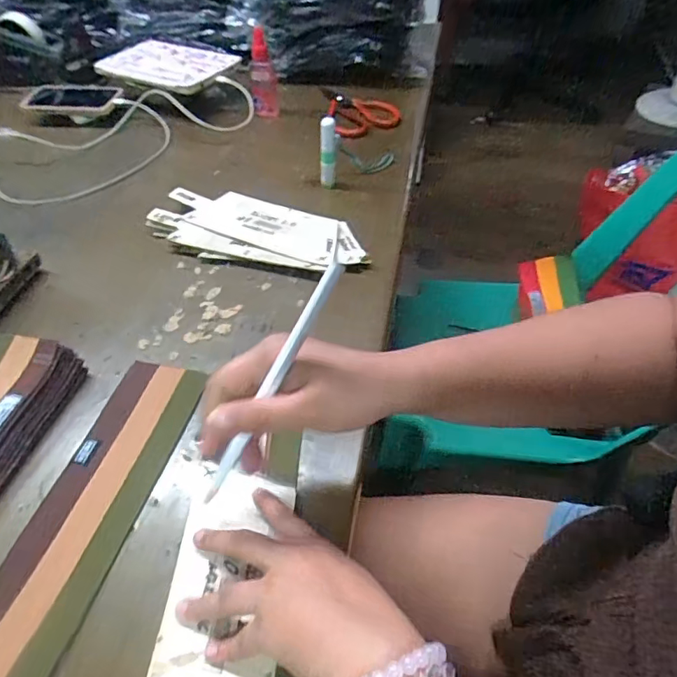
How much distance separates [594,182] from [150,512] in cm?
158.7

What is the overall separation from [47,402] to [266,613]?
27.4cm

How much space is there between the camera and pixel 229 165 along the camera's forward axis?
80.2 cm

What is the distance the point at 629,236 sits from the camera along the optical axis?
85.8cm

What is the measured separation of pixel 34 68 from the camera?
938 mm

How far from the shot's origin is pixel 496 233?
1.81 m

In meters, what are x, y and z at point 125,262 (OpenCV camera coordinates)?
(-0.251, -0.087, 0.584)

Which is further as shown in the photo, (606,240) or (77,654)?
(606,240)

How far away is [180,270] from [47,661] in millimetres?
387

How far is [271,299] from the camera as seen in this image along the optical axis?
530 millimetres

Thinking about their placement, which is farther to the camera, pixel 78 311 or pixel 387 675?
pixel 78 311

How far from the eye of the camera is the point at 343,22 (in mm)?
842

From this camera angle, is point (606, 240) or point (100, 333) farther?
point (606, 240)

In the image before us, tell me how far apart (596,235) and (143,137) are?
2.506ft

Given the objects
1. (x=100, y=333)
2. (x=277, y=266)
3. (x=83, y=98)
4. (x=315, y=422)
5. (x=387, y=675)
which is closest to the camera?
(x=387, y=675)

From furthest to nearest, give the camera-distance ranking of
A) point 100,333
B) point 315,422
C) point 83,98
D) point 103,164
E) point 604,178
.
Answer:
1. point 604,178
2. point 83,98
3. point 103,164
4. point 100,333
5. point 315,422

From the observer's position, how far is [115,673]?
0.30 metres

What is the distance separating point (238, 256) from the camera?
1.853 ft

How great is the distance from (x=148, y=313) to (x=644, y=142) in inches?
84.98

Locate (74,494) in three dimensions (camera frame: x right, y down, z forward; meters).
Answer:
(-0.209, 0.123, 0.380)

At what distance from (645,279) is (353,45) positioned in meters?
1.04

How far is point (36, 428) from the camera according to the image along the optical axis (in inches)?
16.02

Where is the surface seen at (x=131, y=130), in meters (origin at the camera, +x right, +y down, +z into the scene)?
(-0.339, -0.335, 0.824)
